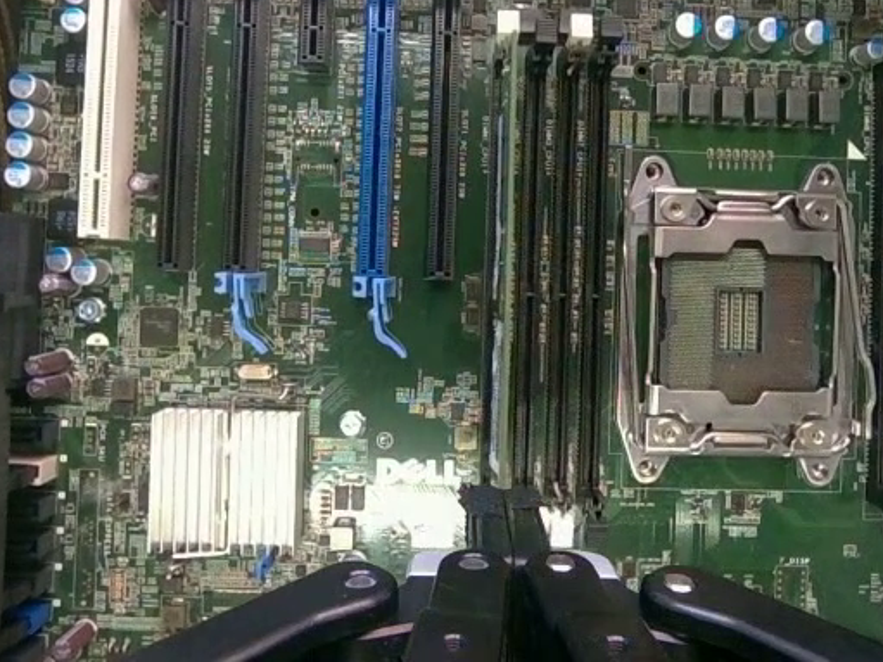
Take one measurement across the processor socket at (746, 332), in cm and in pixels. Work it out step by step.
Actual span ≈ 8.3 cm
Endpoints: (743, 455), (751, 192)
Span in pixels = sqrt((751 - 743)^2 + (455 - 192)^2) = 263 px
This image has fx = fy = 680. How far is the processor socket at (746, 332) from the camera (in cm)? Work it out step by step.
Depth = focal length * actual span / span in pixels = 680 * 8.3 / 263 = 21.5 cm
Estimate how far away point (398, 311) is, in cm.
21.6
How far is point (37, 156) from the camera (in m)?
0.21
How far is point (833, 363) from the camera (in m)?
0.21
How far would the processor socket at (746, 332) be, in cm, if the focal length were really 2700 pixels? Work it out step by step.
Depth = focal length * actual span / span in pixels = 2700 * 8.3 / 263 = 85.2 cm
